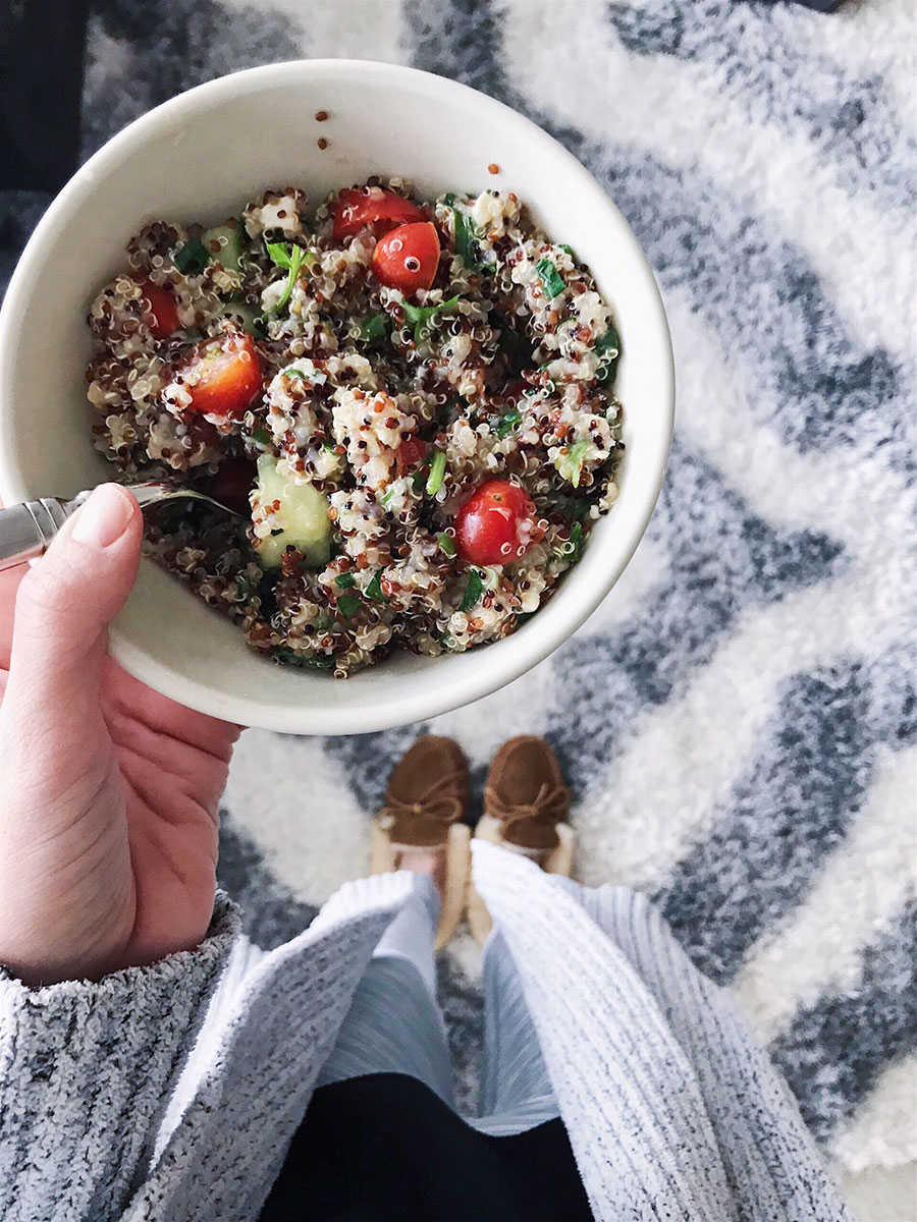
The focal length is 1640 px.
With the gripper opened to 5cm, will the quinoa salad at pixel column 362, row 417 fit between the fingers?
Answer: nope
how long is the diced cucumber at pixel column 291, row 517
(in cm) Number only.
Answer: 2.9
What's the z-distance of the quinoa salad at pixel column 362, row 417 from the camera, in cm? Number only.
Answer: 37.3
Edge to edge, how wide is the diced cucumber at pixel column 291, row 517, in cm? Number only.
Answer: 1.9
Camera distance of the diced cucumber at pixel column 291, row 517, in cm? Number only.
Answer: 38.4
